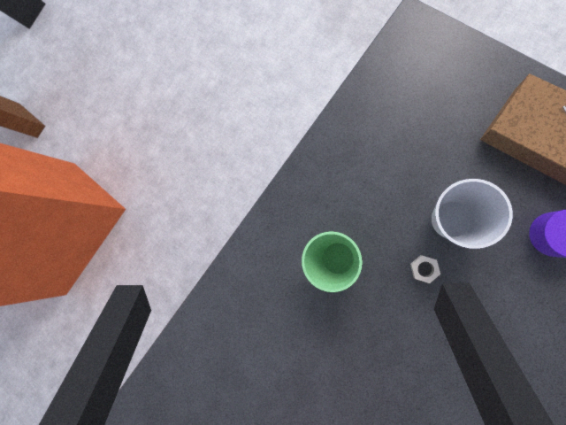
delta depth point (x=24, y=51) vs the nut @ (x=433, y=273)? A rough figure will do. Approximately 1.32 m.
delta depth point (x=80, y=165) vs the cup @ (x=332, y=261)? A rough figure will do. Approximately 1.12 m.
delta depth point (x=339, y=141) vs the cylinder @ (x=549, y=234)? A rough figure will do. Approximately 0.11 m.
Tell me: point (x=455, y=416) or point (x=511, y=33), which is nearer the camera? Point (x=455, y=416) sits closer.
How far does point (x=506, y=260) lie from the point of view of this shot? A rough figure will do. Estimated at 0.45 m.
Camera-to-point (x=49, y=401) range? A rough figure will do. I'd say 1.56 m.
